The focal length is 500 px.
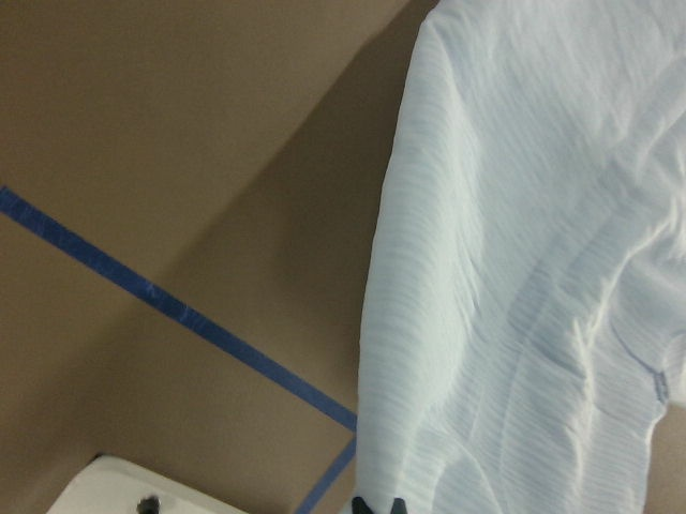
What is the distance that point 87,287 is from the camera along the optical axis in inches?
9.66

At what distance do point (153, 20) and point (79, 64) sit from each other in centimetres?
3.9

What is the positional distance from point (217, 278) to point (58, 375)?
0.299ft

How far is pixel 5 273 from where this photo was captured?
0.231 m

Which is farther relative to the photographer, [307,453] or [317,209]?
[307,453]

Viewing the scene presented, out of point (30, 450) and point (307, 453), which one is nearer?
point (30, 450)

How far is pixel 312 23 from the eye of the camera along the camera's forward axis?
259mm

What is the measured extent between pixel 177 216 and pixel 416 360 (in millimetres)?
140

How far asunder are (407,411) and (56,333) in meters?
0.175

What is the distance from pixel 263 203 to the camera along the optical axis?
26.9cm

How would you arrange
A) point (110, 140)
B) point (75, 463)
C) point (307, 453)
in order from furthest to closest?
point (307, 453) > point (75, 463) > point (110, 140)

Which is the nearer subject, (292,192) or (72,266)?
(72,266)

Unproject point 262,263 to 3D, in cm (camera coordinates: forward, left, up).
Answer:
(27.6, 4.5, -0.2)

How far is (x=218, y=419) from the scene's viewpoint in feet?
0.937

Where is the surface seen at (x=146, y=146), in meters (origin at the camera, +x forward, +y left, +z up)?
(0.242, 0.096, 0.055)

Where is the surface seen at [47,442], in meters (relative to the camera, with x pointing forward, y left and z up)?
(0.254, 0.151, -0.094)

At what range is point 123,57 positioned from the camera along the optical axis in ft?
0.755

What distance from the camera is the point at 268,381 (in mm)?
292

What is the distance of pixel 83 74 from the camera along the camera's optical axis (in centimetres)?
22.6

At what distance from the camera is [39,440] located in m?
0.252

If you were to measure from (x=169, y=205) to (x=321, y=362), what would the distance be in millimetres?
129

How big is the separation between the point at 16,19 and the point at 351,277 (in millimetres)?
202

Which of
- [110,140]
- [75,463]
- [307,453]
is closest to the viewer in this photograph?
[110,140]
